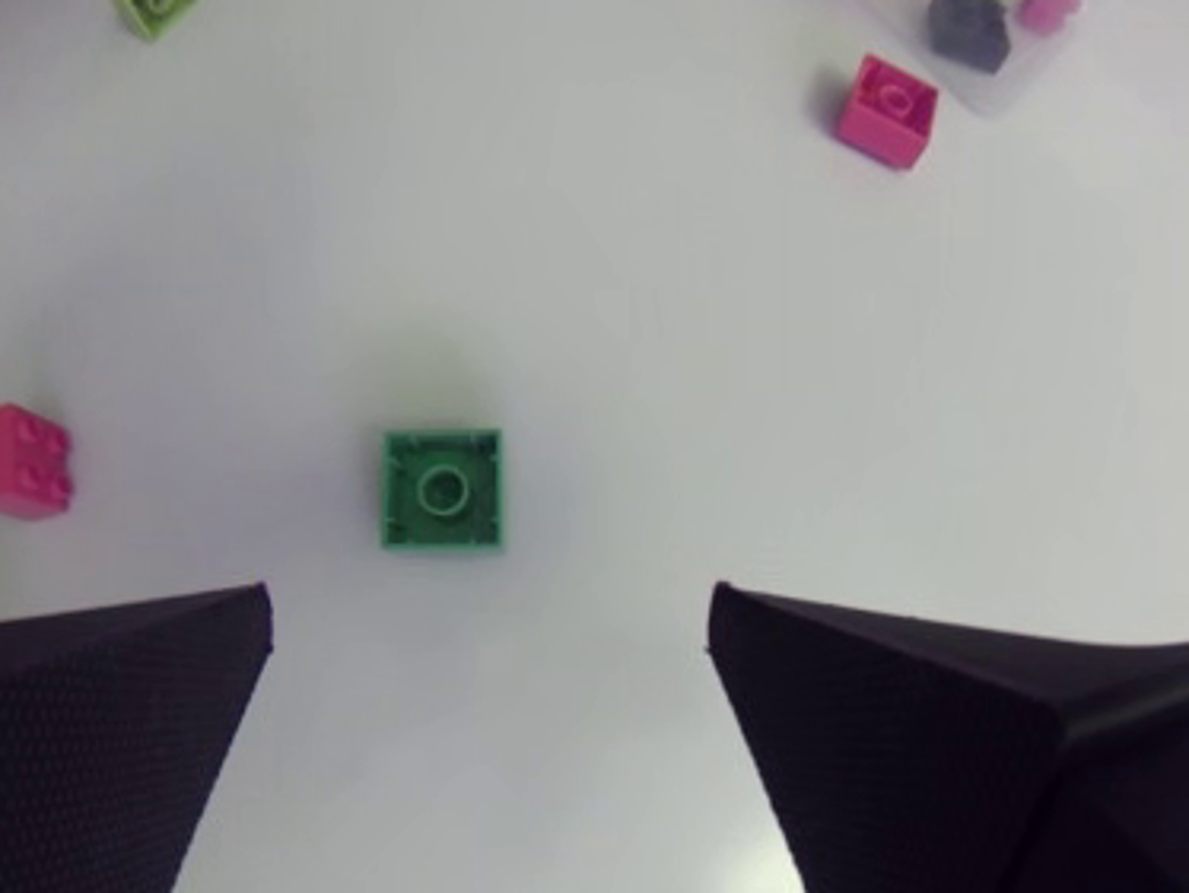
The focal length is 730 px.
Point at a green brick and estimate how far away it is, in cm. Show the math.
Pixel: (440, 465)
Opposite edges: (441, 430), (441, 548)
Size in the image = 548 − 430 = 118 px
Actual size ≈ 3.2 cm
Distance = focal length × actual size ÷ size in the image = 730 × 3.2 ÷ 118 = 19.8 cm
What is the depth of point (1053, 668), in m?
0.046
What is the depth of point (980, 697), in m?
0.047
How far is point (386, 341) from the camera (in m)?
0.222
